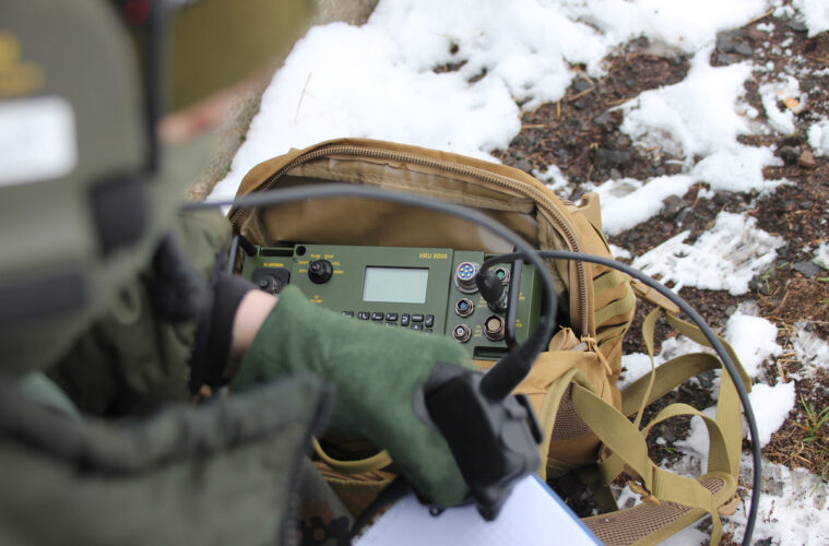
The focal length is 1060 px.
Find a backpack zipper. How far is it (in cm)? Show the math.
Pixel: (457, 170)
Edge pixels: (296, 157), (578, 239)
Size in the image = √((578 - 296)² + (239 - 157)²) = 294 px
Real size ≈ 29.8 cm
Depth = focal length · real size / size in the image = 1060 · 29.8 / 294 = 107.4 cm
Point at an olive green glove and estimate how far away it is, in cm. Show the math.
Pixel: (365, 382)
Edge pixels: (273, 308), (465, 485)
Size in the image = √((465 - 273)² + (485 - 308)²) = 261 px
Real size ≈ 21.3 cm
Depth = focal length · real size / size in the image = 1060 · 21.3 / 261 = 86.5 cm
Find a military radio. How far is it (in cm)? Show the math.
Pixel: (406, 289)
Edge pixels: (234, 254), (537, 316)
Size in the image = √((537 - 234)² + (316 - 254)²) = 309 px
Real size ≈ 32.8 cm
Depth = focal length · real size / size in the image = 1060 · 32.8 / 309 = 112.5 cm
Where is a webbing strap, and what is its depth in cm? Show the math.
Pixel: (725, 394)
Edge pixels: (693, 324), (738, 471)
Size in the image = √((738 - 693)² + (471 - 324)²) = 154 px
Real size ≈ 15.2 cm
Depth = focal length · real size / size in the image = 1060 · 15.2 / 154 = 104.6 cm
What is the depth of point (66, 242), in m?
0.614
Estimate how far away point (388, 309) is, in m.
1.115
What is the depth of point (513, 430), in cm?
83.7
